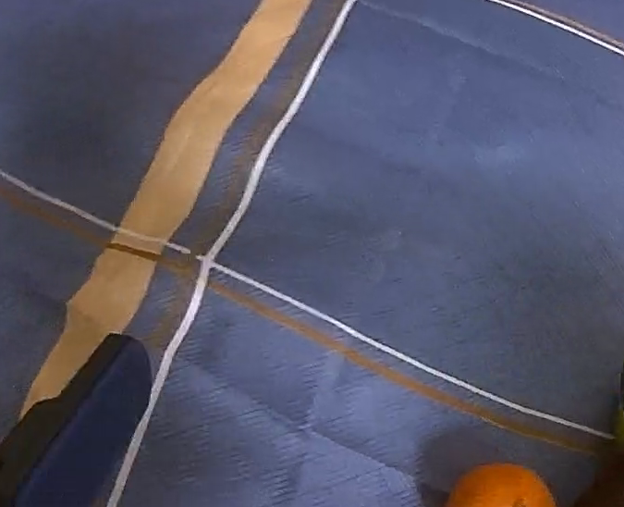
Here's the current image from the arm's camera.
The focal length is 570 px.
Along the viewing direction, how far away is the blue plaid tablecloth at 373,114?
26.1 cm

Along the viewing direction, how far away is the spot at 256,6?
29.1 cm

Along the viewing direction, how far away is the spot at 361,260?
23.0 cm

